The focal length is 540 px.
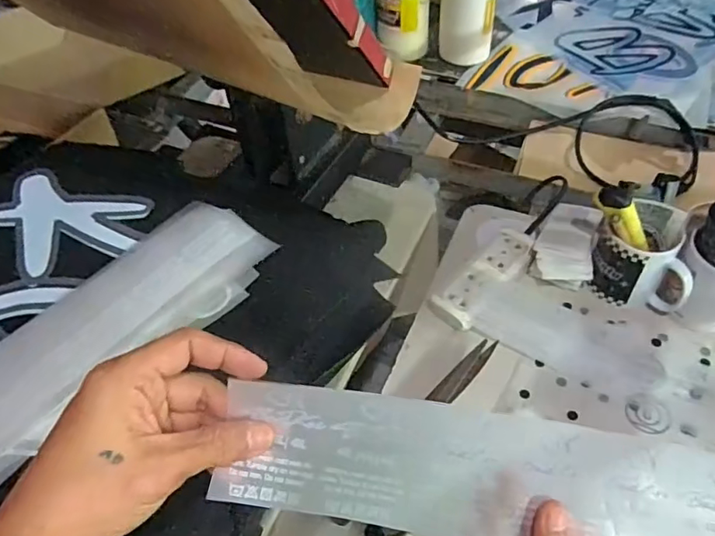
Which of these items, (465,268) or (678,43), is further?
(678,43)

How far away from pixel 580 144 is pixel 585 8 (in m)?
0.357

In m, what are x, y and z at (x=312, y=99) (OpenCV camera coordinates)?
(-0.028, -0.107, 0.350)

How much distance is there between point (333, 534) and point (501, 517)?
209 millimetres

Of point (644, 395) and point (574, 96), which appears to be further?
point (574, 96)

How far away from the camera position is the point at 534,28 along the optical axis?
1.008 meters

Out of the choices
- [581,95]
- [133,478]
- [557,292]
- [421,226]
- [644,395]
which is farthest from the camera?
[581,95]

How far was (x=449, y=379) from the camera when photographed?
1.822ft

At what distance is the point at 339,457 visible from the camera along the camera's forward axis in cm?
31.8

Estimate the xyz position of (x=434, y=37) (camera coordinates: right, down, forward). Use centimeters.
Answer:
(14.2, -42.2, 99.6)

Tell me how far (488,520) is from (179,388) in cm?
20.0

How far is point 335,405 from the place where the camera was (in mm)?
311

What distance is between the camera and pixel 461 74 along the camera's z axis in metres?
0.949

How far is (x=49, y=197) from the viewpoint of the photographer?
1.805 feet

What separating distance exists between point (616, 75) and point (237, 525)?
86.7cm

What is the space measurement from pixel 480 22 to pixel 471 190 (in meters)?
0.470

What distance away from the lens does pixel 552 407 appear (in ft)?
1.767

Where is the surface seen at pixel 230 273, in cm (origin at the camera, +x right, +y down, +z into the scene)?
(-10.6, 0.5, 46.6)

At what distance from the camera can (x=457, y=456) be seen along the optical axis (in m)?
0.319

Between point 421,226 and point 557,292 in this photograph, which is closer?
point 557,292

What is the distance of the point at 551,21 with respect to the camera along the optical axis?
100.0cm

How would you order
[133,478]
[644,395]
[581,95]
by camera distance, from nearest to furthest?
[133,478] → [644,395] → [581,95]

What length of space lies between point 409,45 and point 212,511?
32.26 inches
